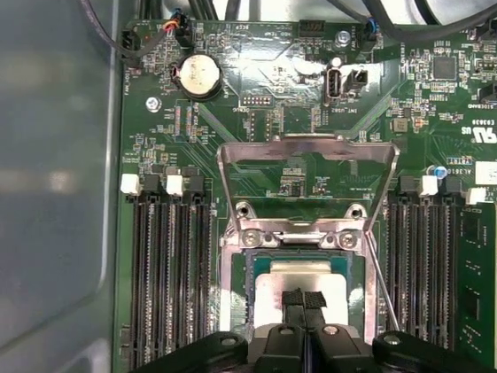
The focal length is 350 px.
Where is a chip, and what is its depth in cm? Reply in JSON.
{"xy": [444, 65], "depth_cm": 17.7}
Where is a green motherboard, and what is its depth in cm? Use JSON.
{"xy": [404, 187], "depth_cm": 16.0}
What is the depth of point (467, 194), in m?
0.159
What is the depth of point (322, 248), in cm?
17.0
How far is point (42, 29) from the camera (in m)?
0.121
